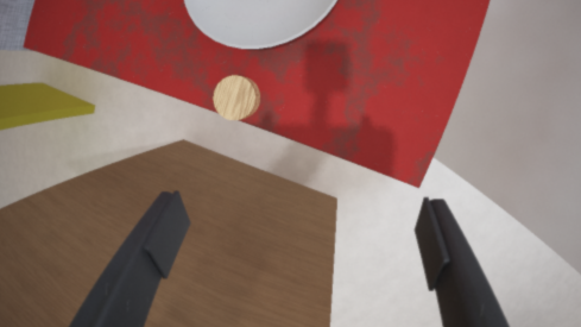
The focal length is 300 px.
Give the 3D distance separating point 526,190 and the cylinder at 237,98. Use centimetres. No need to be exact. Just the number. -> 51
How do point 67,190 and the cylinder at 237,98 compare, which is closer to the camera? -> cylinder at 237,98
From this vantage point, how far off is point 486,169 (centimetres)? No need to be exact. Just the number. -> 59
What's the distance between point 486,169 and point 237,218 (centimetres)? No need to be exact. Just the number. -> 67
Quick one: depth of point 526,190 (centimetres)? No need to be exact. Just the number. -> 42
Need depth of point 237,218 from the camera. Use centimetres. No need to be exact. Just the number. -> 83
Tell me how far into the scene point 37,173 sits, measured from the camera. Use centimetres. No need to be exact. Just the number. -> 159
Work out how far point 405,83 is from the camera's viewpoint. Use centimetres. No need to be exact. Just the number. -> 30
